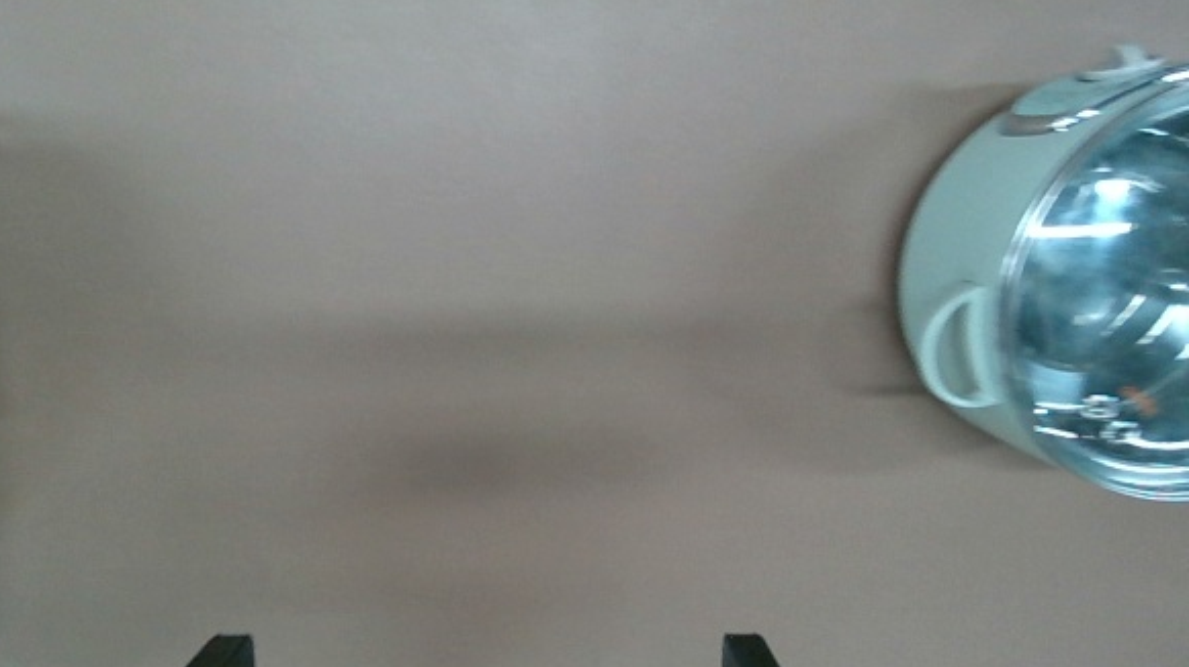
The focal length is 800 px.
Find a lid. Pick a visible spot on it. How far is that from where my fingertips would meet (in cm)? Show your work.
Where the fingertips would meet: pixel (490, 652), depth ≈ 16.4 cm
Lid: pixel (1122, 219), depth ≈ 48.3 cm
Forward = object depth - fingertip depth = 48.3 - 16.4 = 31.9 cm
Right of the fingertips ≈ 36.8 cm
Down from the fingertips ≈ -14.4 cm
Distance = sqrt(forward^2 + right^2 + down^2) = sqrt(31.9^2 + 36.8^2 + (-14.4)^2) = 50.8 cm
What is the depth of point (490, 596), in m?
0.603
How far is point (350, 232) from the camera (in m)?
0.536
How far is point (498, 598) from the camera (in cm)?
60.4
